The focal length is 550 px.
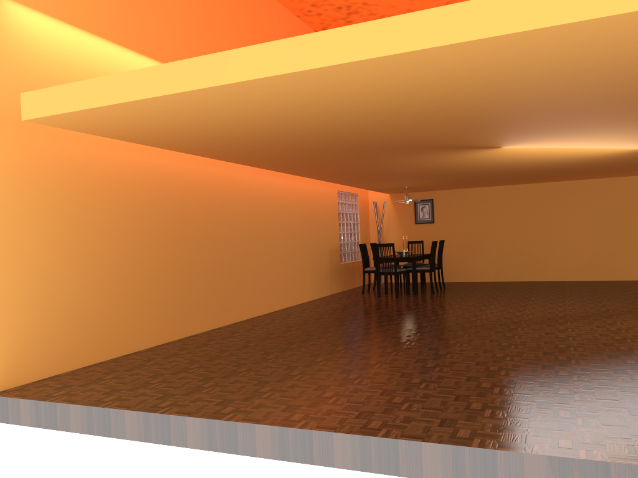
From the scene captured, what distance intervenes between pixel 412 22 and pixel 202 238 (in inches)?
151

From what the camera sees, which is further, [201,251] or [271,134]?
[201,251]

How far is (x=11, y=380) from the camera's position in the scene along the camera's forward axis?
146 inches

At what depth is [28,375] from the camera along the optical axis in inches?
151

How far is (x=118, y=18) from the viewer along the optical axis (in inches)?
188

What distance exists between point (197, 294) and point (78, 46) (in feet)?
8.34

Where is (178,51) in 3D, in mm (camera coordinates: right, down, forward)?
(-1402, -1874, 5512)

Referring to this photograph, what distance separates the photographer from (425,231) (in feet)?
34.2

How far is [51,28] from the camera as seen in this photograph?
4.12 meters

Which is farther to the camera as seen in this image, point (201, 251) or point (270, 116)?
point (201, 251)

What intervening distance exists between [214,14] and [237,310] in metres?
3.32

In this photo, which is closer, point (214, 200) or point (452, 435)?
point (452, 435)

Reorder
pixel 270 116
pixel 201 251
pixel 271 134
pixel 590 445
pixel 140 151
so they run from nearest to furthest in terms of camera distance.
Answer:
pixel 590 445 → pixel 270 116 → pixel 271 134 → pixel 140 151 → pixel 201 251

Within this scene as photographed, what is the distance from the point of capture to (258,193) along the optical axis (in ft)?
22.6

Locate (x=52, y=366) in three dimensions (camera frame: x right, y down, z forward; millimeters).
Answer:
(-1935, 924, 4005)

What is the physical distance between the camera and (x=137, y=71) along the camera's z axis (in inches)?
119

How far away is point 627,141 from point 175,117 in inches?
168

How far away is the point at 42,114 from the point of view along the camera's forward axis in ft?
10.9

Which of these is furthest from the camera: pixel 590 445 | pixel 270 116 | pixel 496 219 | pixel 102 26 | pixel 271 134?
pixel 496 219

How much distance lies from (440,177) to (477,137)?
3.17 m

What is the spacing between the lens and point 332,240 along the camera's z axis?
9052 mm

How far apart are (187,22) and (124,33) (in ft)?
3.27

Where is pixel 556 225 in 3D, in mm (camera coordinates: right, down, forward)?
(4102, -231, 9536)
